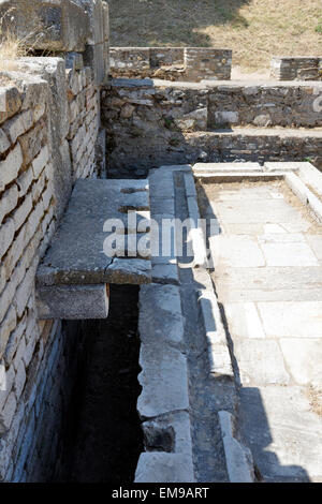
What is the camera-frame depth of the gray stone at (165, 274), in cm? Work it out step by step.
Edges: (151, 273), (178, 273)
True size across the view ≈ 26.0 cm
Apparent size = 178 − 151 = 27 px
Focal length ≈ 440 px
Distance = focal length × true size / apparent size = 440 × 26.0 / 27 = 423.7 cm
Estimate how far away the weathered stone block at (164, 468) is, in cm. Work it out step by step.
Edges: (136, 467), (193, 466)
True size across the view ≈ 30.9 cm
Apparent size = √((193 − 136)² + (467 − 466)²) = 57 px
Distance = focal length × true size / apparent size = 440 × 30.9 / 57 = 238.5 cm
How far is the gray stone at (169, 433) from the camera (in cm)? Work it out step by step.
Edges: (142, 432), (191, 432)
True size across the view ≈ 29.4 cm
Apparent size = 191 − 142 = 49 px
Distance = focal length × true size / apparent size = 440 × 29.4 / 49 = 264.0 cm
